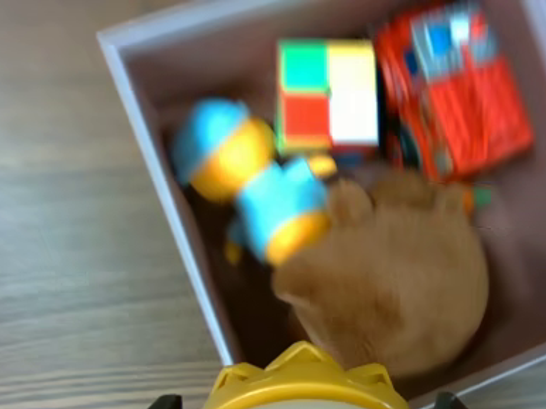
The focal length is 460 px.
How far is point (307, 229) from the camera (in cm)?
23.0
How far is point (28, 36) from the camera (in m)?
0.269
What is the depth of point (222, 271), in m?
0.277
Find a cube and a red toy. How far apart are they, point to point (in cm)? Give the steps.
Cube: at (327, 118), depth ≈ 23.7 cm
Red toy: at (453, 98), depth ≈ 24.4 cm
Gap across the image ≈ 6.9 cm
Depth gap = 24.4 − 23.7 = 0.7 cm
Distance = √(gap across the image² + depth gap²) = √(6.9² + 0.7²) = 6.9 cm
